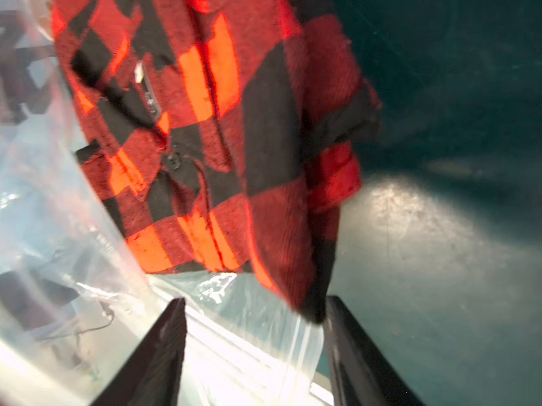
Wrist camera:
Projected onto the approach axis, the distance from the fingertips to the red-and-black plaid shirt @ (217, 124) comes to 7.5 centimetres.
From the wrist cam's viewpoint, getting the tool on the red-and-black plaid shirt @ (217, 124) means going up.
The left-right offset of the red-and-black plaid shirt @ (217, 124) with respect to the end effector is 1.7 centimetres to the left.
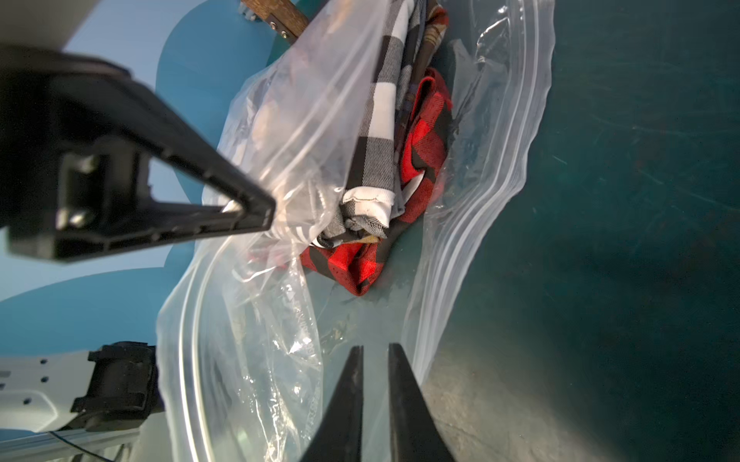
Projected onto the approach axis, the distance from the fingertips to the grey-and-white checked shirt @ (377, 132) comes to 12.8 centimetres.
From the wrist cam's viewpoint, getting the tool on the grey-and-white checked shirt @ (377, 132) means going up.
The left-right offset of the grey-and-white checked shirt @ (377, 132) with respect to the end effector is 0.4 centimetres to the right.
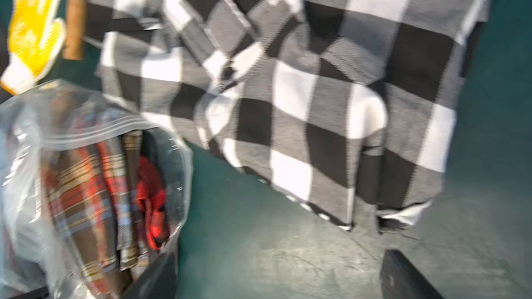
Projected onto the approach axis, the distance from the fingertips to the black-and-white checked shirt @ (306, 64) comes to 14.6 centimetres.
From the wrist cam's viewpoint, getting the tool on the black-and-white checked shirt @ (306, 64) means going up.
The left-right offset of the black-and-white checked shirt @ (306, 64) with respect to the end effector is 2.5 centimetres to the right.
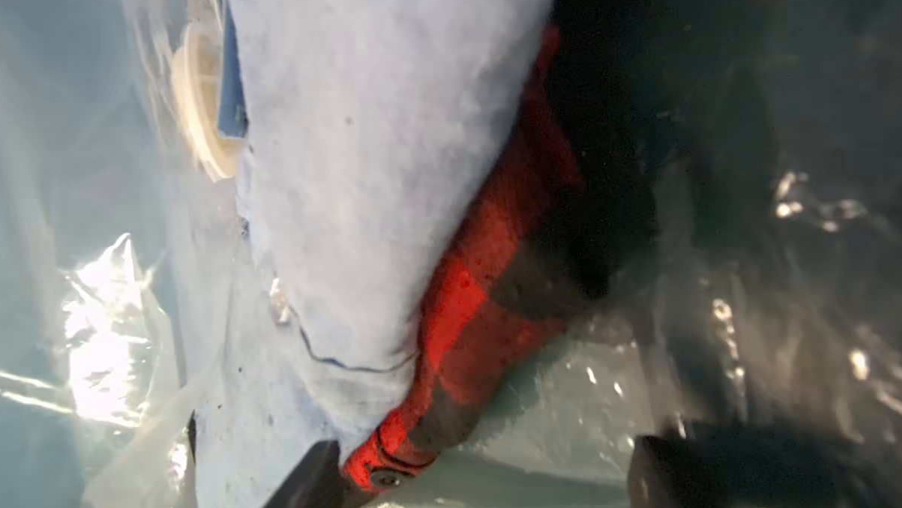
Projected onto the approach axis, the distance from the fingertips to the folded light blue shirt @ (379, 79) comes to 1.4 centimetres.
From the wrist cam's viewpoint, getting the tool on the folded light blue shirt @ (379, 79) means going up.
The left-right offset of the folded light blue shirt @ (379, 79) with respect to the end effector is 1.5 centimetres to the left.
